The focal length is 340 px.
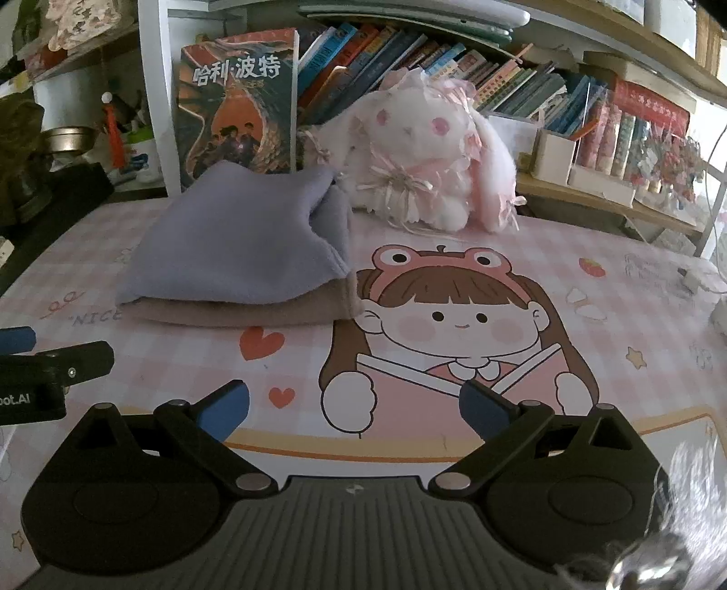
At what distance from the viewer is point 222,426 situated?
0.319 feet

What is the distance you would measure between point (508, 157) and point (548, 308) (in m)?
0.175

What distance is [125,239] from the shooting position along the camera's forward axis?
361mm

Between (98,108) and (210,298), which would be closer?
(210,298)

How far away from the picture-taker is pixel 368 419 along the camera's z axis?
197 mm

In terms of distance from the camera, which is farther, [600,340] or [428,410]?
[600,340]

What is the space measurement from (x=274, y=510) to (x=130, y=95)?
2.921ft

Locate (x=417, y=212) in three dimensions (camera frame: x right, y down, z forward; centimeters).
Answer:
(6.9, -9.8, 35.2)

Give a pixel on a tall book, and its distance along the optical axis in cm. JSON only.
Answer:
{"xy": [236, 109], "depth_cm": 35.0}

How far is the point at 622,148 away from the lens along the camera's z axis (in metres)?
0.365

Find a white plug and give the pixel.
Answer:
[690,276]

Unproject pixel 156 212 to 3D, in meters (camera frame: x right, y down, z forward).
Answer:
(-0.284, -0.131, 0.416)

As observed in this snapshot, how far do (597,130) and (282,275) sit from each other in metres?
0.509

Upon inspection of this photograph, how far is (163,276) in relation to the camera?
0.709 ft

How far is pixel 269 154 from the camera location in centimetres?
37.8

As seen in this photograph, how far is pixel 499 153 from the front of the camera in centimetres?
31.1

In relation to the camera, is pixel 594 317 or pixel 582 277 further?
pixel 582 277

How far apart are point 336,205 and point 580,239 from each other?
32.7 cm

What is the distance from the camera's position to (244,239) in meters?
0.245

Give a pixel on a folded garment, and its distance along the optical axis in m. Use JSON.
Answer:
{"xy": [245, 254], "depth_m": 0.233}
